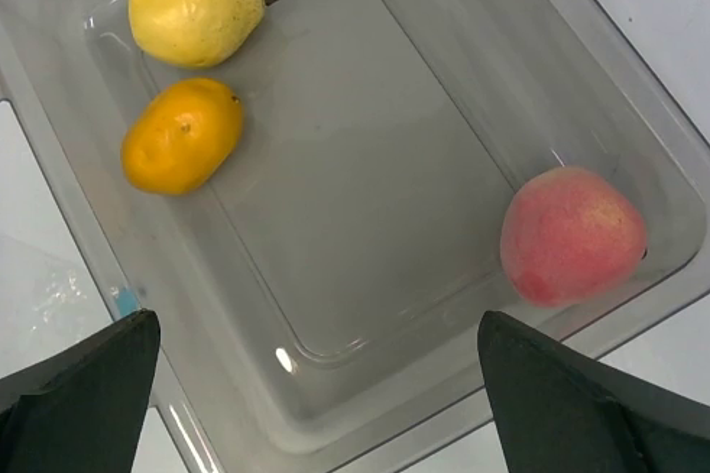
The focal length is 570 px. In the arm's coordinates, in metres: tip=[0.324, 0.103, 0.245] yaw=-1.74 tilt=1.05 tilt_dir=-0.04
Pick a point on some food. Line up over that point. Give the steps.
Food: pixel (574, 239)
Where the gripper would land: (399, 337)
Gap right in the image ≈ 0.097 m
Gap up in the image ≈ 0.047 m
Image right, in the arm's axes = (cos(yaw), sin(yaw)) = (cos(-1.74), sin(-1.74)) = (-0.168, -0.986)
Image up, in the arm's axes = (-sin(yaw), cos(yaw)) = (0.986, -0.168)
Move = gap right × image right + gap up × image up = 0.097 × (-0.168, -0.986) + 0.047 × (0.986, -0.168) = (0.030, -0.104) m
New position = tip + move = (0.324, 0.103) + (0.030, -0.104) = (0.354, -0.001) m
Length of the move = √(0.030² + (-0.104)²) = 0.108 m
Lined up to begin with (within 0.02 m)? 0.108 ≥ 0.02, so no
